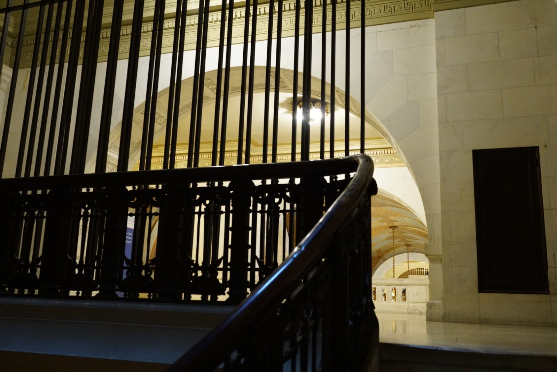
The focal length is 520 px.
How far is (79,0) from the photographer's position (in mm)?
4883

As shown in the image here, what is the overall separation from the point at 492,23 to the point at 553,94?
1.27 m

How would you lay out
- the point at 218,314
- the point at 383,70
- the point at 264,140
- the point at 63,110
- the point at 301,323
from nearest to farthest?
the point at 301,323
the point at 218,314
the point at 264,140
the point at 63,110
the point at 383,70

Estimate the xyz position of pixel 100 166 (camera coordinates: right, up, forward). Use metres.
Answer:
(-1.46, 0.16, 4.27)

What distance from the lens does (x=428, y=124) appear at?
7094 millimetres

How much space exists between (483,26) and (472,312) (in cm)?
373

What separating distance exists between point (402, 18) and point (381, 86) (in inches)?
42.1

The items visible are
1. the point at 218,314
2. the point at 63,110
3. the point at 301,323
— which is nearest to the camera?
the point at 301,323

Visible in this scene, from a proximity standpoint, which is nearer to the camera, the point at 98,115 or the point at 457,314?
the point at 457,314

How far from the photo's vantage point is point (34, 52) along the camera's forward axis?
15.7ft

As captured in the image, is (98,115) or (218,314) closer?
(218,314)

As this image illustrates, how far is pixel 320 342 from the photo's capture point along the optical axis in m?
2.57

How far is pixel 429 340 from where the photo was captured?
10.6 ft

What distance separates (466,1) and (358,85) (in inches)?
71.7

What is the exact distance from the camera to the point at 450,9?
23.5 feet

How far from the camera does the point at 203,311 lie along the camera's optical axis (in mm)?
3000

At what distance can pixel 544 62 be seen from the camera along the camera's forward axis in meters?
6.53

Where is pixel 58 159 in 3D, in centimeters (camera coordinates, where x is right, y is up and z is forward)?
(-186, 22, 440)

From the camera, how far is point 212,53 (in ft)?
27.6

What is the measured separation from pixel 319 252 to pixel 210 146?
499 inches

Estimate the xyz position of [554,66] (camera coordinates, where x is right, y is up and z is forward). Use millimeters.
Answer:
(3427, 1479, 6461)

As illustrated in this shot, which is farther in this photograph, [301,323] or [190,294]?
[190,294]

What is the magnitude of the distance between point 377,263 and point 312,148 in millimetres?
11702
